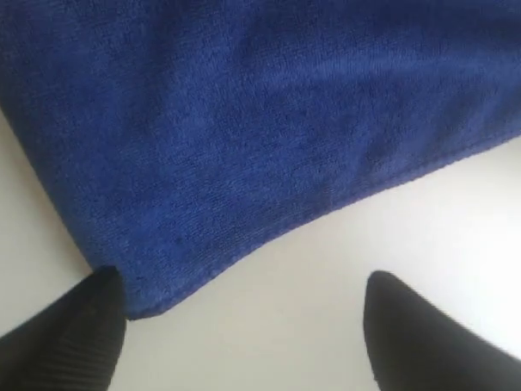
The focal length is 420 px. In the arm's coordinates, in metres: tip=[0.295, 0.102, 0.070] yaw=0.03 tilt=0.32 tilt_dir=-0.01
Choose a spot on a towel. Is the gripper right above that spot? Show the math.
Towel: at (189, 129)
Going straight down, the gripper lands at: (199, 220)
Offset right in the image ≈ -0.002 m
Offset up in the image ≈ 0.036 m
Image right, in the arm's axes = (cos(yaw), sin(yaw)) = (cos(0.03), sin(0.03)) = (1.000, 0.030)
Image up, in the arm's axes = (-sin(yaw), cos(yaw)) = (-0.030, 1.000)
Move = offset right × image right + offset up × image up = -0.002 × (1.000, 0.030) + 0.036 × (-0.030, 1.000) = (-0.003, 0.036) m
Target = tip + move = (0.295, 0.102) + (-0.003, 0.036) = (0.292, 0.138) m
Distance to move = √((-0.003)² + 0.036²) = 0.036 m
Lined up (within 0.02 m)? 0.036 ≥ 0.02, so no
